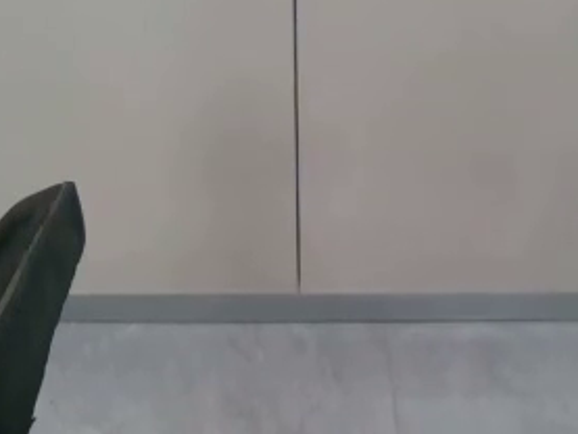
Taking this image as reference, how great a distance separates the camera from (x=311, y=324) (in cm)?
100.1

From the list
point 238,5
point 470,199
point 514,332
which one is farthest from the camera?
point 514,332

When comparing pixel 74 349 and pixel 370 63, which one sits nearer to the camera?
pixel 370 63

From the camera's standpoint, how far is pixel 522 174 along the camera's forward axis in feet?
2.538

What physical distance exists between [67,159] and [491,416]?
2.021 feet

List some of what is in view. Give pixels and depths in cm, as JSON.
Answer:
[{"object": "double cabinet doors", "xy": [291, 38], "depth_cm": 66.8}]

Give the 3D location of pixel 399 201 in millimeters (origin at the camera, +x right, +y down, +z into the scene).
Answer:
(130, -18, 803)

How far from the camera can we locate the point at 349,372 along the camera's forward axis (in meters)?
0.935

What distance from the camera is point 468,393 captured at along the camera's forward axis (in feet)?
2.967

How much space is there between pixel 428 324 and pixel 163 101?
527 mm

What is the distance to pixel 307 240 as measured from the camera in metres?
0.844

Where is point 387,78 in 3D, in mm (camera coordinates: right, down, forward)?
(100, -142, 697)

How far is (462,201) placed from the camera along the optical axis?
799mm

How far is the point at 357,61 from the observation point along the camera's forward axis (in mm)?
685

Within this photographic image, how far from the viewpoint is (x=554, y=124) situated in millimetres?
730

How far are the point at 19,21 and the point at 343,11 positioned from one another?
1.018ft

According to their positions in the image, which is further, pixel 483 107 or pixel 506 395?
pixel 506 395

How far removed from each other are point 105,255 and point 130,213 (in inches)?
3.06
